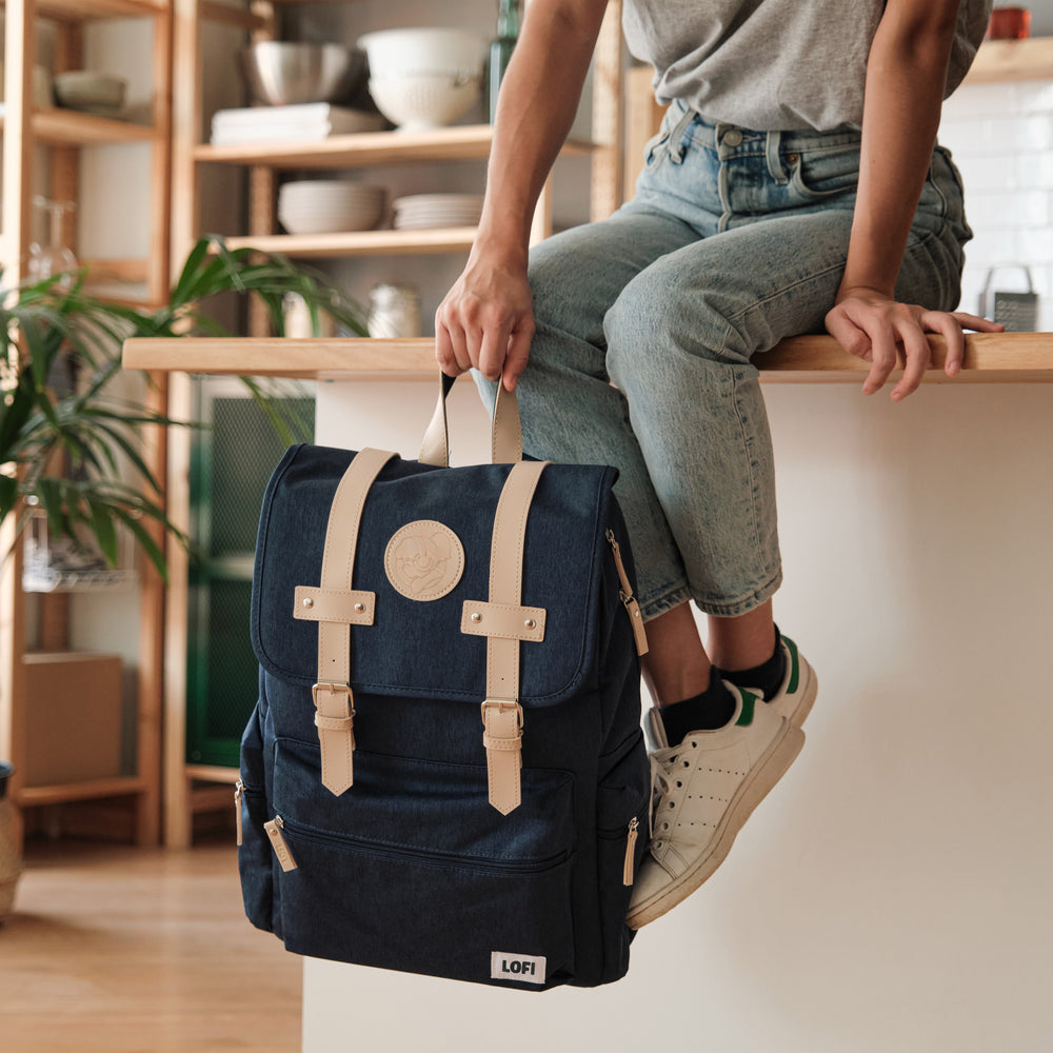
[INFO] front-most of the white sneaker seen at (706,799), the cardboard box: The white sneaker
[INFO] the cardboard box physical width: 0.8 feet
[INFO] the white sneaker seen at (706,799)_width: 0.3 feet
